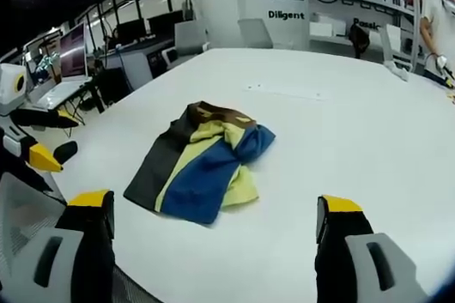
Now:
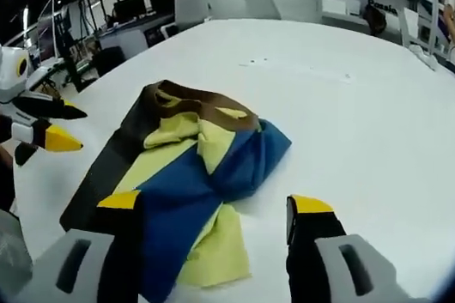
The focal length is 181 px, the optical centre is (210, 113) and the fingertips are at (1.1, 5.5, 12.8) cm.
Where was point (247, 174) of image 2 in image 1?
[252, 149]
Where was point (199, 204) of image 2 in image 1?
[229, 165]
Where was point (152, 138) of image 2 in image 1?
[195, 135]
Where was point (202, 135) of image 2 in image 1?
[227, 130]
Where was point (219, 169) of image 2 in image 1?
[237, 147]
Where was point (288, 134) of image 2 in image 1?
[275, 132]
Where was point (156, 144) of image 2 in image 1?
[197, 139]
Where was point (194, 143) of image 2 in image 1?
[221, 137]
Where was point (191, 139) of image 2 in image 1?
[218, 135]
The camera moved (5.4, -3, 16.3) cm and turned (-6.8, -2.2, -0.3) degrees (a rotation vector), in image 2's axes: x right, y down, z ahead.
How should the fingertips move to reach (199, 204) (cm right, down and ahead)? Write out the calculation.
Match in image 1: (229, 165)
Lens distortion: too large to triangulate
Estimated depth ≈ 15.0 cm
Right of the camera ≈ -1.0 cm
Down from the camera ≈ 8.3 cm
Offset = (right, down, depth) - fingertips = (-1.0, 8.3, 15.0) - (1.1, 5.5, 12.8) = (-2.1, 2.8, 2.2) cm
If I closed now, would that point be between the fingertips? no
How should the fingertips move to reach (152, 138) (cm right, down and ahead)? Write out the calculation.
Match in image 1: (195, 135)
Lens distortion: small
Corrected for the turn = (195, 135) rotated by (6.8, 2.2, 0.3) degrees = (202, 113)
Parallax in x = 202 - 152 = 50 px
Pixels from centre = 202 - 210 = -8 px
Depth = (focal length * move right - pixels from centre * move ahead) / parallax = (181 * 5.4 - (-8) * 16.3) / 50 = (977.4 - (-130.4)) / 50 = 1107.8 / 50 = 22.2 cm
Right of the camera ≈ -7.5 cm
Down from the camera ≈ 3.2 cm
Offset = (right, down, depth) - fingertips = (-7.5, 3.2, 22.2) - (1.1, 5.5, 12.8) = (-8.6, -2.3, 9.4) cm
If I closed now, would that point be between the fingertips? no
